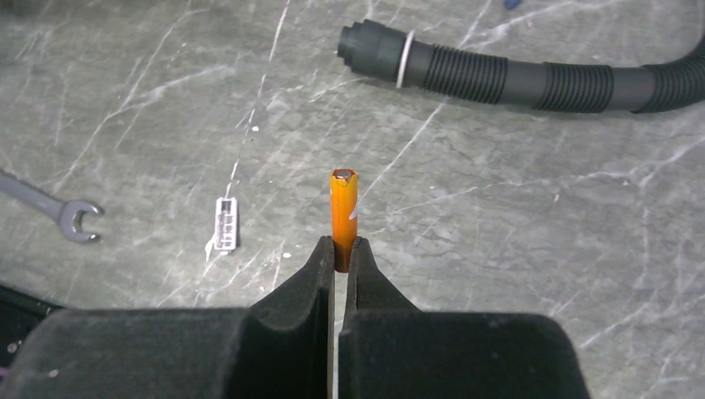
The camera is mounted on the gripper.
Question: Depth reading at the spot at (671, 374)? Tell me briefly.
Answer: Maybe 14.4 inches.

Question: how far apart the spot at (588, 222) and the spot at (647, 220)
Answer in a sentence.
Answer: I get 2.4 inches.

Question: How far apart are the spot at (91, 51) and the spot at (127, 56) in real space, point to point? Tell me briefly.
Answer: Estimated: 1.7 inches.

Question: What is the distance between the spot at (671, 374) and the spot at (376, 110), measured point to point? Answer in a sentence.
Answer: I get 16.1 inches.

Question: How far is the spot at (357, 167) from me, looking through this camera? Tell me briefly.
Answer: 15.3 inches from the camera.

